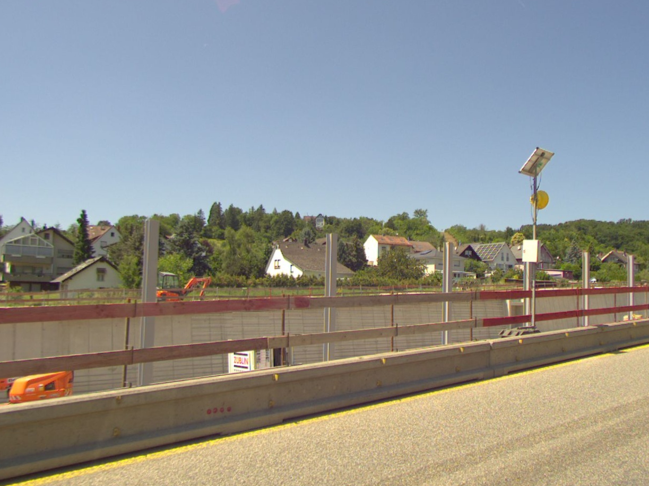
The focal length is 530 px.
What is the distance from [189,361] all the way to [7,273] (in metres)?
60.3

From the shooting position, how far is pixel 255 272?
76.3m

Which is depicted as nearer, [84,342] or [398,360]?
[84,342]

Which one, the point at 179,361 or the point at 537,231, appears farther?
the point at 179,361

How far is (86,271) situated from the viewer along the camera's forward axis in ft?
193

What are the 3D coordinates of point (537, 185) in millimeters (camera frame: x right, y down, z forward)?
(4015, -1042, 9869)

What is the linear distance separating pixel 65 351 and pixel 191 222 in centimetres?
5090

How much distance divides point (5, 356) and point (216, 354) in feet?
39.0

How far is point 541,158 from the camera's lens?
9.88 meters

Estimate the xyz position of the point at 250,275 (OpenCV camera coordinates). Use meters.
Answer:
(-8.84, 3.78, 62.96)

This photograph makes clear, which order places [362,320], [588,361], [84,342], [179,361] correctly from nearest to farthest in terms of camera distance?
1. [588,361]
2. [84,342]
3. [179,361]
4. [362,320]

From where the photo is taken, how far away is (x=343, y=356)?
135 feet

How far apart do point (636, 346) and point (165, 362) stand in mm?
27808

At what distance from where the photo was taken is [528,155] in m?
9.74

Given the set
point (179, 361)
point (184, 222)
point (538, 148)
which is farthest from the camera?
point (184, 222)

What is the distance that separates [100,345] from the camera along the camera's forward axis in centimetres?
3048

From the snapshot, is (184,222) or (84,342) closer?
(84,342)

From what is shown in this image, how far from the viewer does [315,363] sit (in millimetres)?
39286

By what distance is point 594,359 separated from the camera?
29.1ft

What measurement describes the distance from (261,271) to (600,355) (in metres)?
70.1

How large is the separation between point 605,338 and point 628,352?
449 mm

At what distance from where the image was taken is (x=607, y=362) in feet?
28.0

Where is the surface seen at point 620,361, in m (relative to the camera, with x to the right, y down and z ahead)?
(5.00, 1.92, 8.71)
